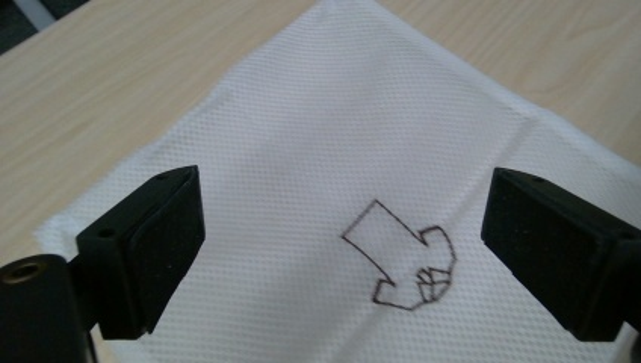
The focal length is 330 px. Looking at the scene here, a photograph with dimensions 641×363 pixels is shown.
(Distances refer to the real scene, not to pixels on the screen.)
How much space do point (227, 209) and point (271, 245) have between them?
1.52 inches

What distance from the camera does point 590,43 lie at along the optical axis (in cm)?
26.4

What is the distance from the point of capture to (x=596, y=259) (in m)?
0.066

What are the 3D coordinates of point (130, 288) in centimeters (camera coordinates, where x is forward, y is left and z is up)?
(6.5, 3.8, -2.1)

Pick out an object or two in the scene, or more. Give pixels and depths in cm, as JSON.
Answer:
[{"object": "dark outline drawing", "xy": [401, 262], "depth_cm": 19.9}]

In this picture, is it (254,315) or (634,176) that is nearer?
(254,315)

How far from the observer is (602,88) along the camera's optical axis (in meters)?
0.247

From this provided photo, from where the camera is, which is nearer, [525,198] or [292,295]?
[525,198]

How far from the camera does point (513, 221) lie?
0.286 feet

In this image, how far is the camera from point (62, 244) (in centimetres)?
21.0

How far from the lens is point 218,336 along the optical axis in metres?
0.188

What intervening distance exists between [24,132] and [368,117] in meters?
0.257

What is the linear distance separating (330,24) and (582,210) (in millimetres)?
251

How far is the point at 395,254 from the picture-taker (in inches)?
7.91

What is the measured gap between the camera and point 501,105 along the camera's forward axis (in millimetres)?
240

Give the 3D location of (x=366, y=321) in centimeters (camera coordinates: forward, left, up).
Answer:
(18.9, -2.6, -8.0)

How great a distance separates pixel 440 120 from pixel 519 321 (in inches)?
5.38

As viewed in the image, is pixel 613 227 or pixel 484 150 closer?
pixel 613 227
